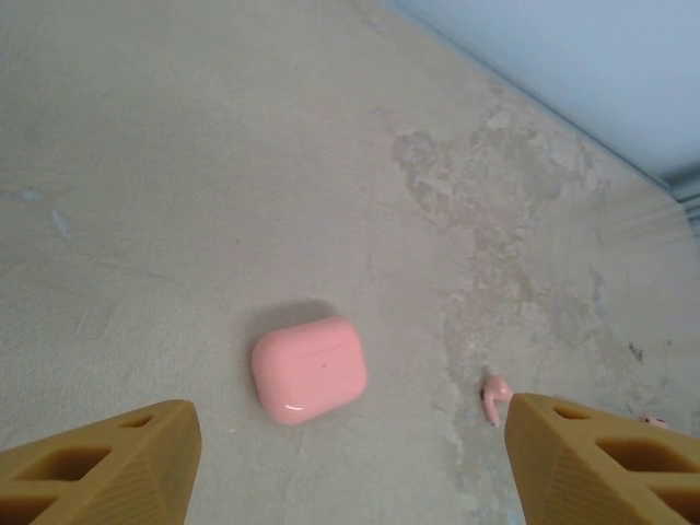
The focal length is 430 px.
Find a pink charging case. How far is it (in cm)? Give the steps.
Location: (310, 371)
Endpoints: (298, 325), (320, 414)
Span in pixels = sqrt((320 - 298)**2 + (414 - 325)**2) = 92 px
True span ~ 4.4 cm
Distance = focal length * true span / span in pixels = 430 * 4.4 / 92 = 20.6 cm
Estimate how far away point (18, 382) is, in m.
0.156
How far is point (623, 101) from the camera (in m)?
0.623
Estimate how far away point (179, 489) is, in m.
0.084
